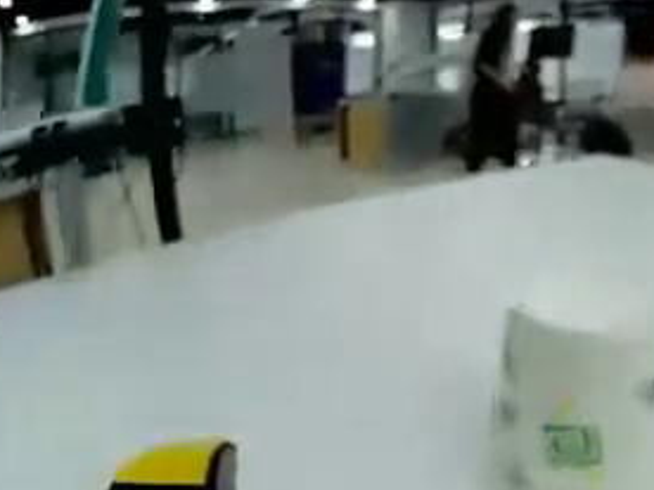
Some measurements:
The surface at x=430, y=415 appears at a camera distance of 220 mm.
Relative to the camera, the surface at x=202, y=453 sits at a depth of 104 mm.
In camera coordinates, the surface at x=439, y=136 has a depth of 5279 mm.
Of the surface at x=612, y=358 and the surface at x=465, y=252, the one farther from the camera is the surface at x=465, y=252.
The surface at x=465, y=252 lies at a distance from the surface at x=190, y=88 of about 6159 mm.
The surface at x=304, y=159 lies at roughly 5883 mm from the camera.
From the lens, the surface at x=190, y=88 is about 5968 mm away.
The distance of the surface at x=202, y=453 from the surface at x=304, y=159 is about 5874 mm.
